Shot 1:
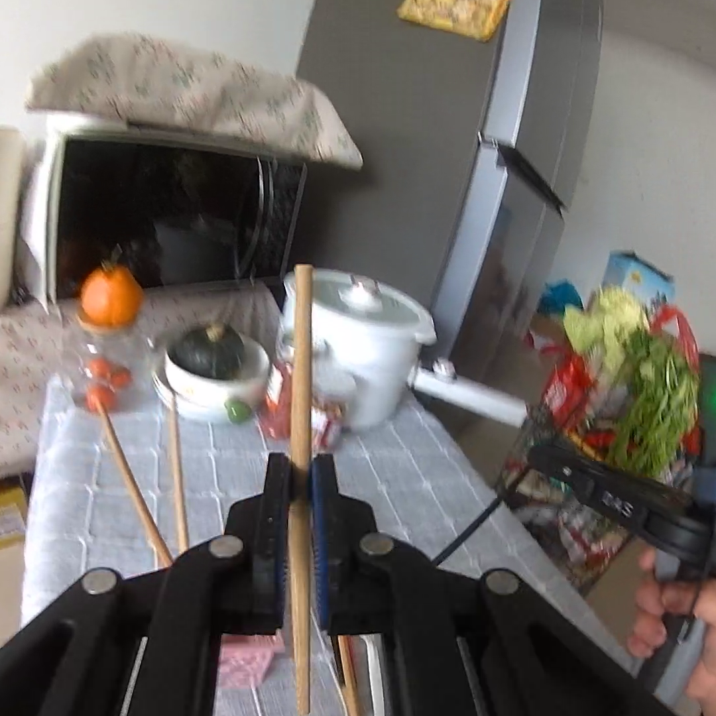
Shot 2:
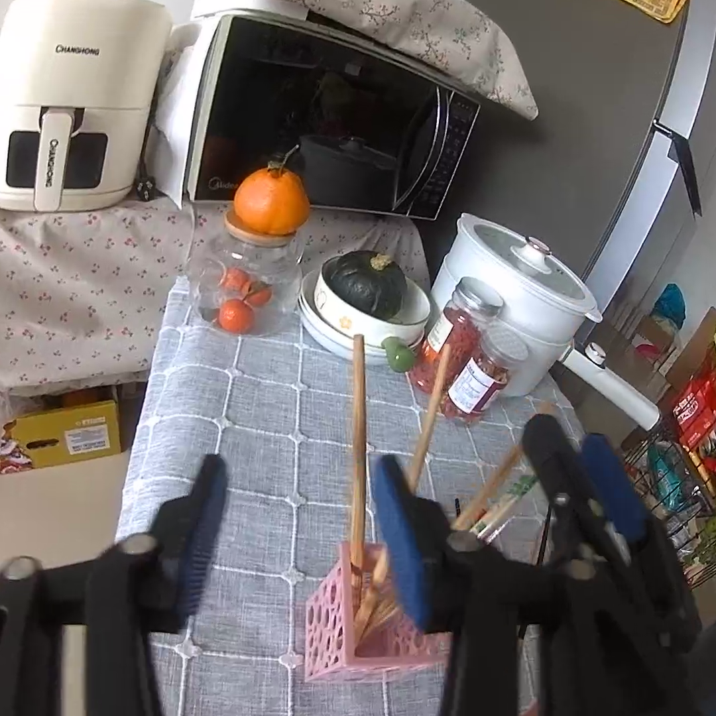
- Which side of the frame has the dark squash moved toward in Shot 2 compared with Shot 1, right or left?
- right
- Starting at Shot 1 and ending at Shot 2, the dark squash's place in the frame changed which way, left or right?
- right
